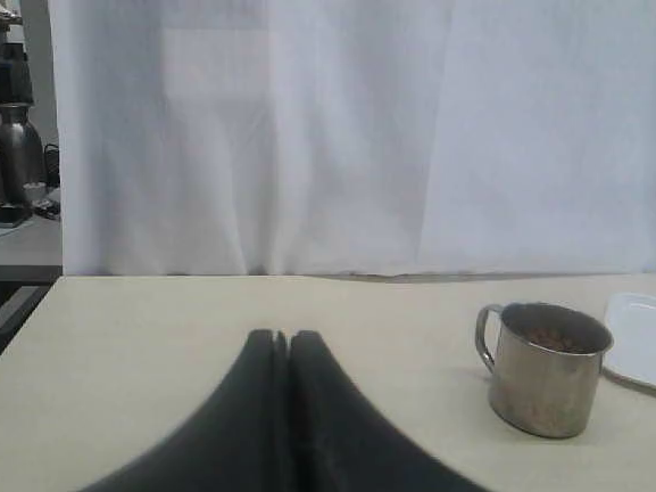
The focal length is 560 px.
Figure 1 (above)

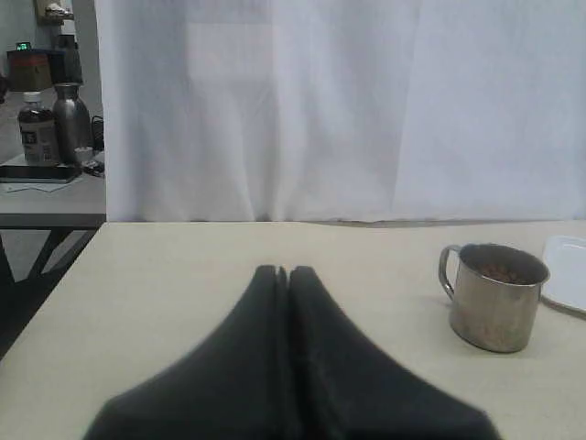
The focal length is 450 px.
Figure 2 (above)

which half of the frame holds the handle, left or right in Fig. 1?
Right
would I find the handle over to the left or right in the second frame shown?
Right
